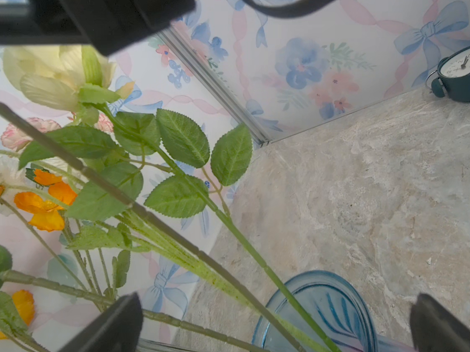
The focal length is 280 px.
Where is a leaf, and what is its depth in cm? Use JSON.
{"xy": [185, 140], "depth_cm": 23.5}
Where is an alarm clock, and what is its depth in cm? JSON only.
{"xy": [467, 71], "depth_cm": 48.8}
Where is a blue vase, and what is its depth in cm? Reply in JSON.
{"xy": [333, 292], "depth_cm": 21.4}
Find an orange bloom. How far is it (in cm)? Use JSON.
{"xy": [23, 297], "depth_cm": 47.0}
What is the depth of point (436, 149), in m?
0.486
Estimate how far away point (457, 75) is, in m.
0.493
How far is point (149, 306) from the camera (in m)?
0.618
